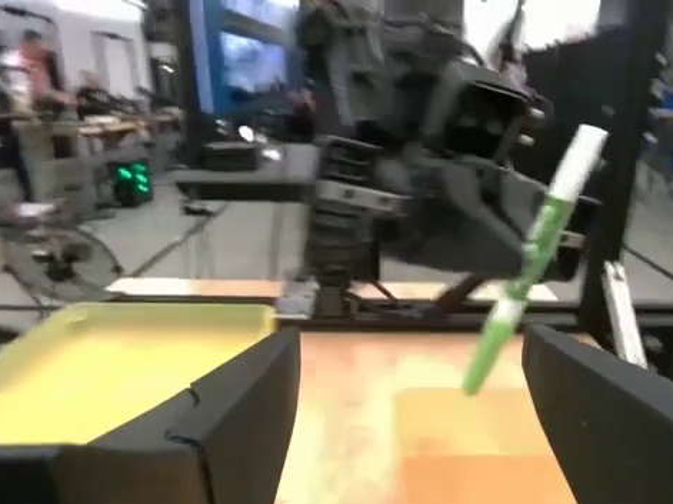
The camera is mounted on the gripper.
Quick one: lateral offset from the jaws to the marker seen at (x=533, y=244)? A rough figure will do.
right: 6 centimetres
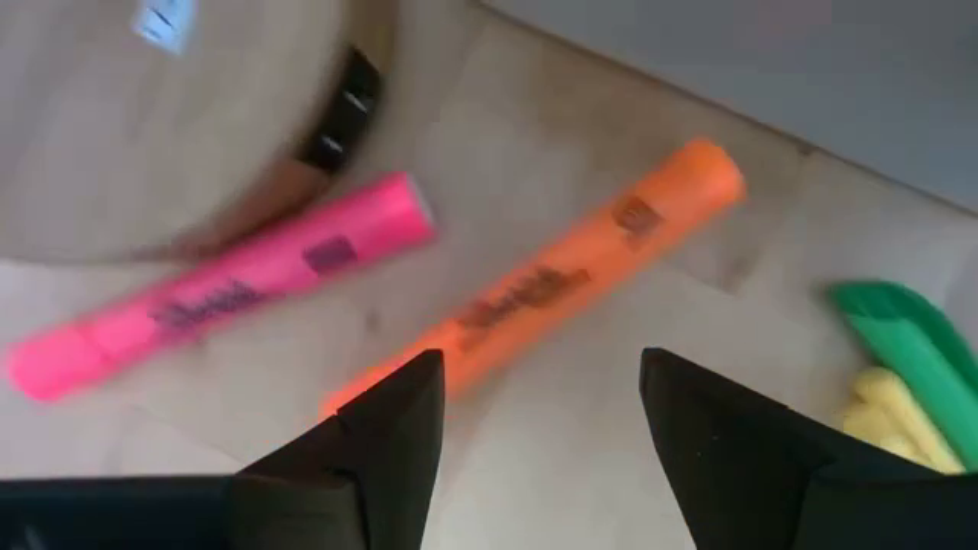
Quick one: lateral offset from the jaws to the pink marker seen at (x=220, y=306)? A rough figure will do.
left: 8 centimetres
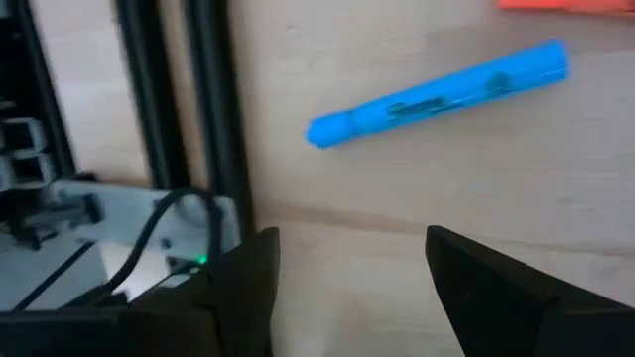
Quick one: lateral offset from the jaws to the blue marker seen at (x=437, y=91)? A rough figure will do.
right: 4 centimetres
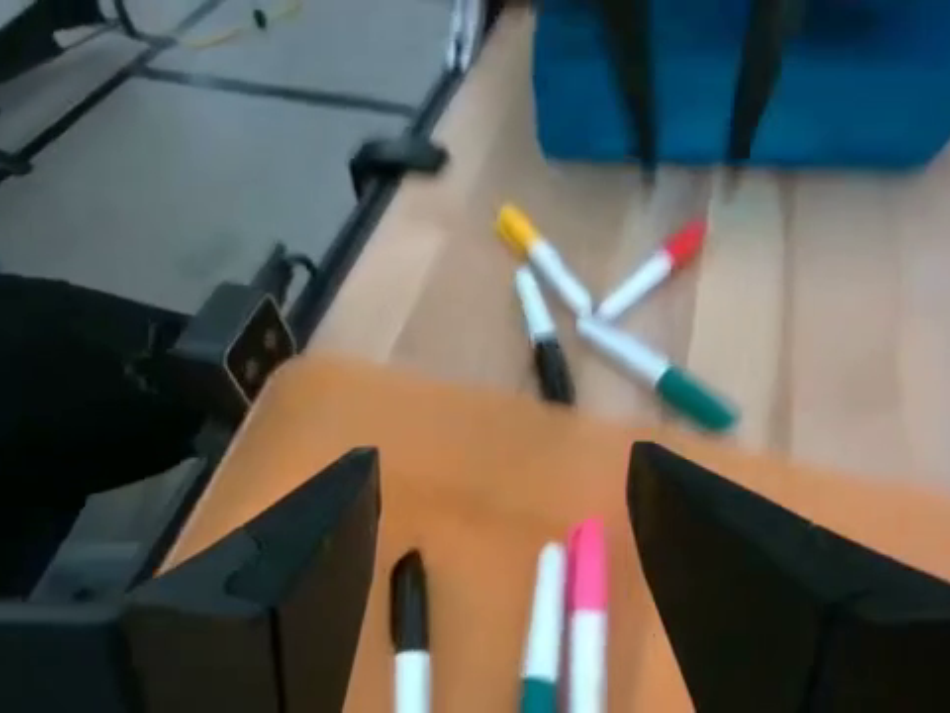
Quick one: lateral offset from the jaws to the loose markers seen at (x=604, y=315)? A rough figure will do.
right: 7 centimetres
